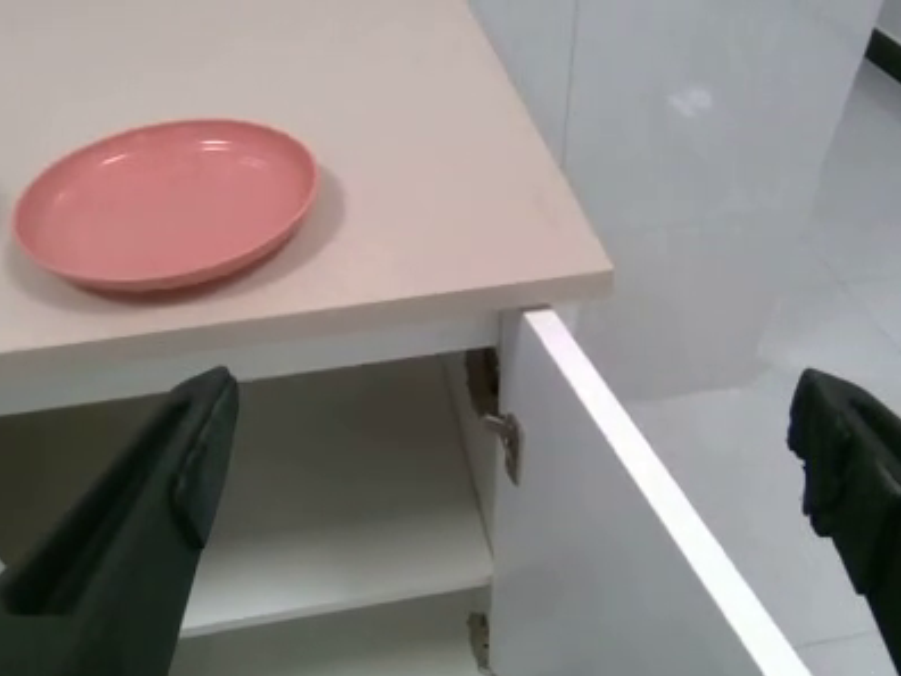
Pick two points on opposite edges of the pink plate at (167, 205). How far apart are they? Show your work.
True size ~ 16.6 cm
Opposite edges: (13, 223), (314, 189)
Size in the image = sqrt((314 - 13)**2 + (223 - 189)**2) = 303 px
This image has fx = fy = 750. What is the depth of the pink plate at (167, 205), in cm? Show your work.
Depth = focal length * true size / size in the image = 750 * 16.6 / 303 = 41.1 cm
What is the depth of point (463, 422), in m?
0.742
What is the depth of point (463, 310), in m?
0.392
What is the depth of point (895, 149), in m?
1.757
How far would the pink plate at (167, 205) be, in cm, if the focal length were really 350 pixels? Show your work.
Depth = focal length * true size / size in the image = 350 * 16.6 / 303 = 19.2 cm
